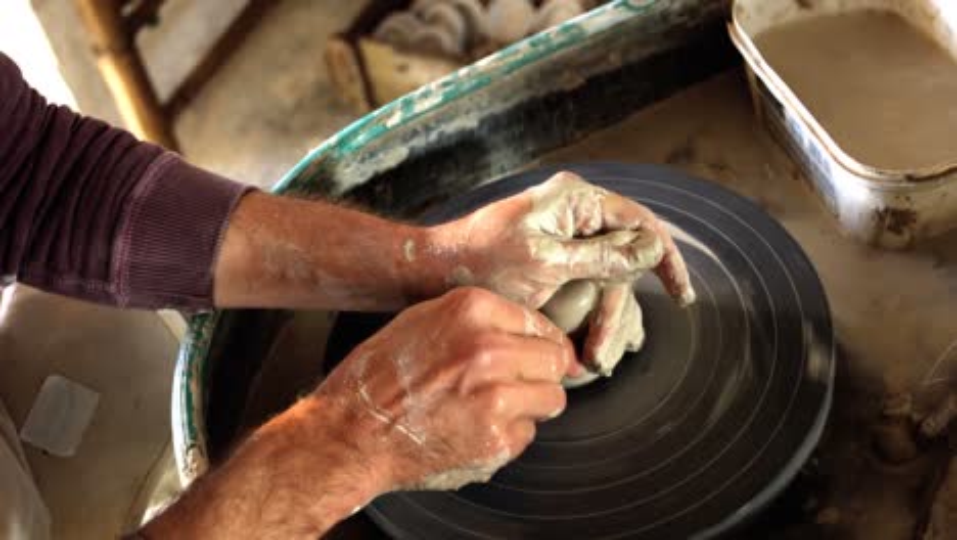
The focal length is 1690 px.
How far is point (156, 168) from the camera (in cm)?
119.4
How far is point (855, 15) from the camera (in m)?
1.366
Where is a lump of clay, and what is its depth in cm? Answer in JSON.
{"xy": [573, 318], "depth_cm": 111.5}
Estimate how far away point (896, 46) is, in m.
1.338
